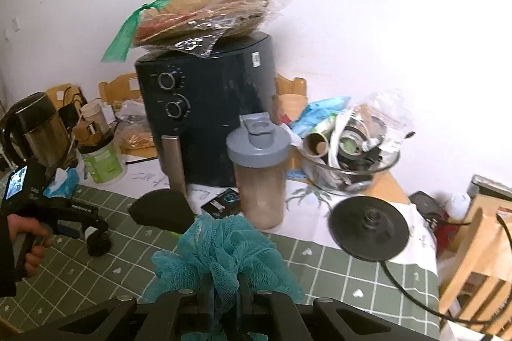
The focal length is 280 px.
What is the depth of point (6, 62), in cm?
121.1
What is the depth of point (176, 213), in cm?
44.4
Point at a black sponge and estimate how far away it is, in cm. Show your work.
Pixel: (164, 209)
Edge pixels: (158, 227), (166, 189)
Span in the image = √((166 - 158)² + (227 - 189)²) = 39 px
Actual span ≈ 6.8 cm
Distance from the camera = focal length × actual span / span in the image = 280 × 6.8 / 39 = 48.8 cm
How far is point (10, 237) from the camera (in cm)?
29.2
